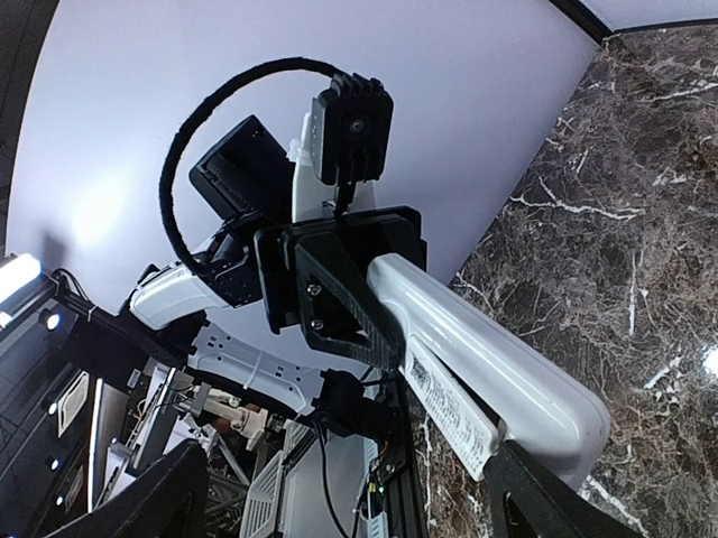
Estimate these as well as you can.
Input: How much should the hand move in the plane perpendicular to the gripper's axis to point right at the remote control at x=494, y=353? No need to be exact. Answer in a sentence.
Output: You'd go 4 cm right and 2 cm up.
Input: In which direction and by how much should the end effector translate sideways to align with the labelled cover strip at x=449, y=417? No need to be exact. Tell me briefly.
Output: Best guess: 3 cm right.
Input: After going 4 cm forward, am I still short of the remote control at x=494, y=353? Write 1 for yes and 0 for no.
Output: 0
